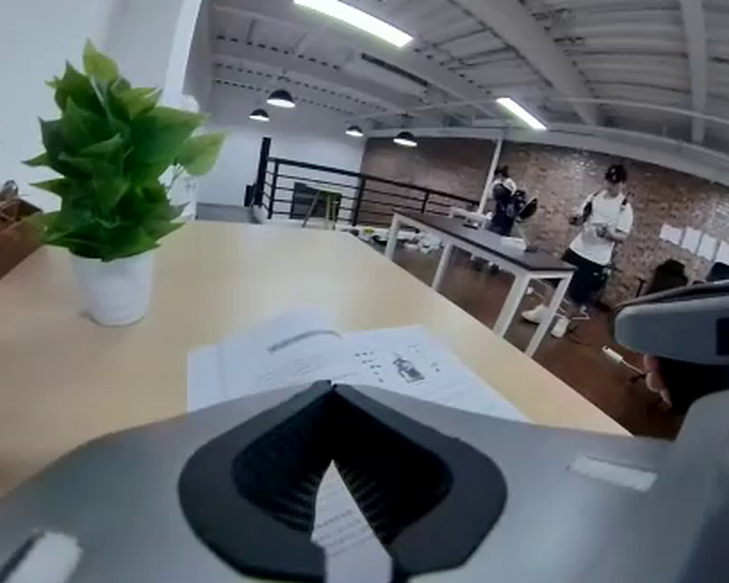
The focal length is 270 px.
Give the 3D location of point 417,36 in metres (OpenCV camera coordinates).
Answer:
(0.834, -3.318, 2.623)

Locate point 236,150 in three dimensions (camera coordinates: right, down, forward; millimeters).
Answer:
(-2622, -2896, 4649)

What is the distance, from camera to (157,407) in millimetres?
196

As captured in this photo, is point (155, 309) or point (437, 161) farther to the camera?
point (437, 161)

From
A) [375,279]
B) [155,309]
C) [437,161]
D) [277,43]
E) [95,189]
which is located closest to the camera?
[95,189]

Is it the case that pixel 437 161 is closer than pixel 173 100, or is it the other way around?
pixel 173 100

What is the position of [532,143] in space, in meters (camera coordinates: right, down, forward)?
(3.225, -2.636, 4.215)

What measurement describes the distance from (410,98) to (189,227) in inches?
222.49

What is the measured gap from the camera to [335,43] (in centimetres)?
304.2

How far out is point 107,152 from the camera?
14.7 centimetres

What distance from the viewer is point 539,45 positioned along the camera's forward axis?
179.5 centimetres

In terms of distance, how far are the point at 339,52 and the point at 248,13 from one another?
1.86 metres

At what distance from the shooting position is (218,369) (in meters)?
0.26

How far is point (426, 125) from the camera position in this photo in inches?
215.15

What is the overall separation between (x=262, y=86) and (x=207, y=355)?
611.7cm

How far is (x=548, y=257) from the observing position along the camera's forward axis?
1.68 metres

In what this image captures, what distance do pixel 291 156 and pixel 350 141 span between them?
4.488 ft

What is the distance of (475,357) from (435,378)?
0.12 m

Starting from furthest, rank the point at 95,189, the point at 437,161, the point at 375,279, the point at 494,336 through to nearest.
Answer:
1. the point at 437,161
2. the point at 375,279
3. the point at 494,336
4. the point at 95,189

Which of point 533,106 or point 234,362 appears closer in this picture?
point 234,362

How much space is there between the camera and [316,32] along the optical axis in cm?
245.9

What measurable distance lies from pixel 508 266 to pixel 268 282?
128.5 cm

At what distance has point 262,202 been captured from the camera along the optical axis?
4.10 m
